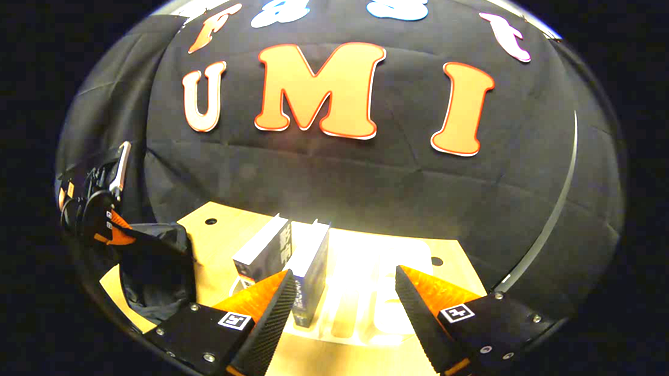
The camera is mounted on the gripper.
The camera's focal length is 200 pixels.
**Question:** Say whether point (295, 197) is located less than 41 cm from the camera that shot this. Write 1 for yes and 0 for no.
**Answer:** 0

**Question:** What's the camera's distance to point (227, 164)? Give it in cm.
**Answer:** approx. 65.8 cm

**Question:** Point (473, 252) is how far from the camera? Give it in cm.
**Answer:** approx. 62.9 cm

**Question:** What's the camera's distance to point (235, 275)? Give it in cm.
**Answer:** approx. 43.7 cm

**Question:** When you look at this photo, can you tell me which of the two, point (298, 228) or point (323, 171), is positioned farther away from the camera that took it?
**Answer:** point (323, 171)

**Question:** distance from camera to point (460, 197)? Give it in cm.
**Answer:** approx. 53.6 cm

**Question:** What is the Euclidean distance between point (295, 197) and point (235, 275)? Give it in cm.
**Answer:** approx. 35.6 cm

